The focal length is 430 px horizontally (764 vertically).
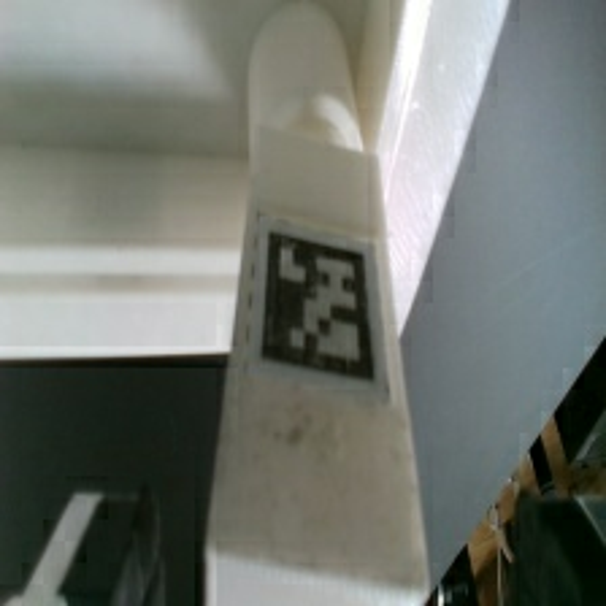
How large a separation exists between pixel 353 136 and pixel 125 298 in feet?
0.260

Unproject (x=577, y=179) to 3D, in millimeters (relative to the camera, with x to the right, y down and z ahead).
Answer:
(115, -28, 183)

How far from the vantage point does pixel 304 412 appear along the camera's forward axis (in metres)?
0.069

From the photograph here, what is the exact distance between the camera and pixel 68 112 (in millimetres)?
138

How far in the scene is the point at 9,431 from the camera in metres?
0.219

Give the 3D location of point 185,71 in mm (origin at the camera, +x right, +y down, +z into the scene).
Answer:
(-39, -41, 136)

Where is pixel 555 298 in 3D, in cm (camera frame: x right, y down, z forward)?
(12.9, 0.0, 22.2)

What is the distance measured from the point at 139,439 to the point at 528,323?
0.703ft

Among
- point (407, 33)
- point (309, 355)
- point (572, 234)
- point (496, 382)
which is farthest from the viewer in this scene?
point (496, 382)

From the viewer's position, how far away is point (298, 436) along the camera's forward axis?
0.067 m

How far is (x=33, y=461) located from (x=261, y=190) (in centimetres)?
20.7

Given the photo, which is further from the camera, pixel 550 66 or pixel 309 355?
pixel 550 66

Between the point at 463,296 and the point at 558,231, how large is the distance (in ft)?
0.144

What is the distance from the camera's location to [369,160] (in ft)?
0.349

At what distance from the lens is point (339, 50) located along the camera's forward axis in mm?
131

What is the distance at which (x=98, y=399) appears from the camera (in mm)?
215

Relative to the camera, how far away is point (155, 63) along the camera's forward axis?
134 mm

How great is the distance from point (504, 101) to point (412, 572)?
5.17 inches

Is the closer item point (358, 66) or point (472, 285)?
point (358, 66)

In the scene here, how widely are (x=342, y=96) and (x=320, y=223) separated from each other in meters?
0.036

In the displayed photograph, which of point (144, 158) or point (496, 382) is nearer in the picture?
point (144, 158)

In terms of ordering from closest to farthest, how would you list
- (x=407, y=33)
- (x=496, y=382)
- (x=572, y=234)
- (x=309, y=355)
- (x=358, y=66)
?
(x=309, y=355) < (x=407, y=33) < (x=358, y=66) < (x=572, y=234) < (x=496, y=382)

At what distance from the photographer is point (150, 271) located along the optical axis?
13.9cm
